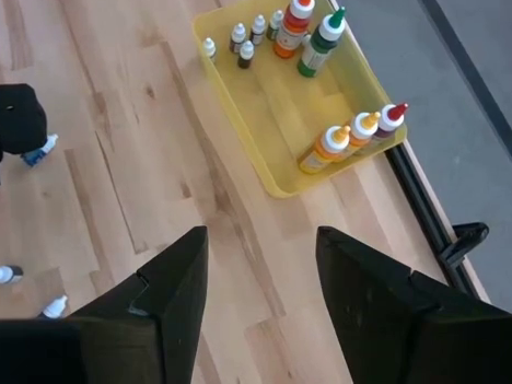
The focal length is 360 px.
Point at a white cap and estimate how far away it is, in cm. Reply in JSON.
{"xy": [248, 48], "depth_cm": 46.8}
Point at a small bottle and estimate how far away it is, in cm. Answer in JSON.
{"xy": [333, 141], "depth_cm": 38.6}
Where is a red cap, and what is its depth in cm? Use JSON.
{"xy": [396, 111], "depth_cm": 39.6}
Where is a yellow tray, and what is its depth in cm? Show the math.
Position in the image: (282, 105)
Endpoints: (227, 115), (359, 49)
Size in pixels = sqrt((359 - 227)**2 + (115 - 49)**2) = 148 px
Actual size ~ 20.8 cm
Depth = focal length * actual size / size in pixels = 360 * 20.8 / 148 = 50.6 cm
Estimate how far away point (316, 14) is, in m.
0.50
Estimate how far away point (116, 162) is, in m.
0.45
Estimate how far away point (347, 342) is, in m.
0.09
